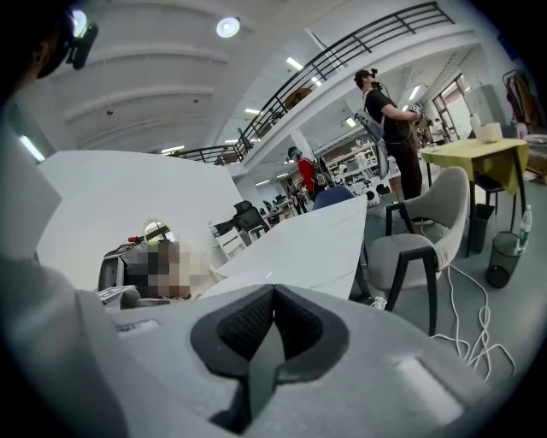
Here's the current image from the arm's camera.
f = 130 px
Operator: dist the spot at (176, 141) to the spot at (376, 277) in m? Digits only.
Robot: 7.84
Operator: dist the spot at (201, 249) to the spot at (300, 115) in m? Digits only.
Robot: 3.54
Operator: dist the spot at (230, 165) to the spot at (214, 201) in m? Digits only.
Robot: 2.48
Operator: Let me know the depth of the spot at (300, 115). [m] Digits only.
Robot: 2.61
